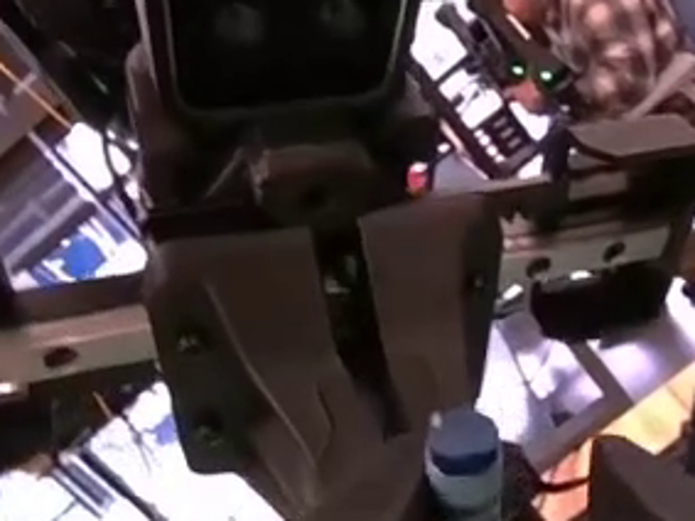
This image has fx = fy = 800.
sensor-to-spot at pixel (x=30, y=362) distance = 17 cm
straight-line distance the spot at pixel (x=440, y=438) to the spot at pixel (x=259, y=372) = 6 cm
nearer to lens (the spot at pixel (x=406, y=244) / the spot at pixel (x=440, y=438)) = the spot at pixel (x=440, y=438)
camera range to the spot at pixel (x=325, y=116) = 17 cm
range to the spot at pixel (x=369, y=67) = 17 cm
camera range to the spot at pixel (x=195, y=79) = 16 cm
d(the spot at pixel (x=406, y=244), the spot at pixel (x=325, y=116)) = 3 cm
